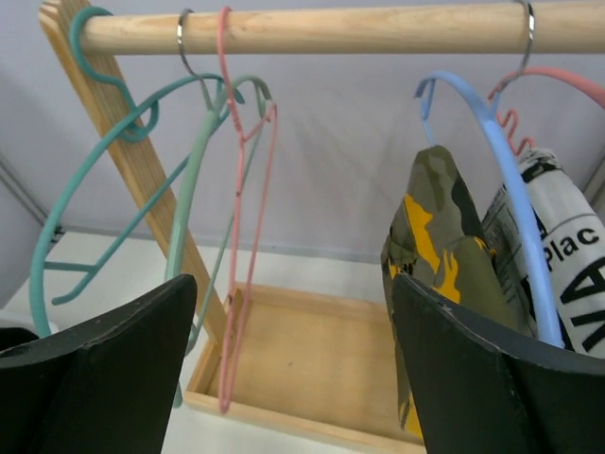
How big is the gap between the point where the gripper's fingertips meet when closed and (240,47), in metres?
0.194

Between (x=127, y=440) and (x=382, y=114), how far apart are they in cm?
57.1

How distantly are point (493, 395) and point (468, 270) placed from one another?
0.266 metres

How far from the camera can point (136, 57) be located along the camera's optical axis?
1.941 feet

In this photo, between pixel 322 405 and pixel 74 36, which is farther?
pixel 322 405

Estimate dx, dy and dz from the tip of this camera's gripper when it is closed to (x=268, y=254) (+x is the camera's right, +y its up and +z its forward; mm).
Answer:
(-73, -37, 706)

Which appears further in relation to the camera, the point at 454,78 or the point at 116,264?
the point at 116,264

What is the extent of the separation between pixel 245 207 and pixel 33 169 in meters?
0.511

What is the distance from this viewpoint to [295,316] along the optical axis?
2.398 ft

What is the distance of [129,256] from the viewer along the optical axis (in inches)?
35.00

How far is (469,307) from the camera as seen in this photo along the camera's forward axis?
30.3cm

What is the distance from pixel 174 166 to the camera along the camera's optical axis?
2.485 feet

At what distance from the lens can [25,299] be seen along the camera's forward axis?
0.830m

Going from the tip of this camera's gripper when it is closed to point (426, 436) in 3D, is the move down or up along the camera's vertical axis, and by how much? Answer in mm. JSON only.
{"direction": "down", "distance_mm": 39}

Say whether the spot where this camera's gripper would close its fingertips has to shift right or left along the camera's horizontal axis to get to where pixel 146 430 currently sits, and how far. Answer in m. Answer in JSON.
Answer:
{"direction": "left", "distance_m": 0.039}

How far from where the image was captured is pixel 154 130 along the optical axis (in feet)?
2.293

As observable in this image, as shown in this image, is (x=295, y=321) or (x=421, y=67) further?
(x=295, y=321)

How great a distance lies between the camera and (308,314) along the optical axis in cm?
73.0

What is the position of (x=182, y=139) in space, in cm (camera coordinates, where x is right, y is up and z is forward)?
(-22.6, 17.2, 70.0)

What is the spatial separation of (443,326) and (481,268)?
24.1cm

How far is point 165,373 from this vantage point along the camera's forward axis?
0.114 m

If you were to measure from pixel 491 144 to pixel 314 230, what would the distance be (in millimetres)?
563

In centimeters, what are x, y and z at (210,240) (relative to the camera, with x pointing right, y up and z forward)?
(-22.3, -2.5, 89.9)

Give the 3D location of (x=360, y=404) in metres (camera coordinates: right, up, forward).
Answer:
(0.096, -0.287, 0.607)

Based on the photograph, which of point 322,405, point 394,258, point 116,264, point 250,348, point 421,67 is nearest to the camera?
point 394,258

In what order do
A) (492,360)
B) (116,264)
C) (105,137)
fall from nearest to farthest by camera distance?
(492,360) < (105,137) < (116,264)

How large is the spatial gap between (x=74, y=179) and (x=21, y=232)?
0.810 meters
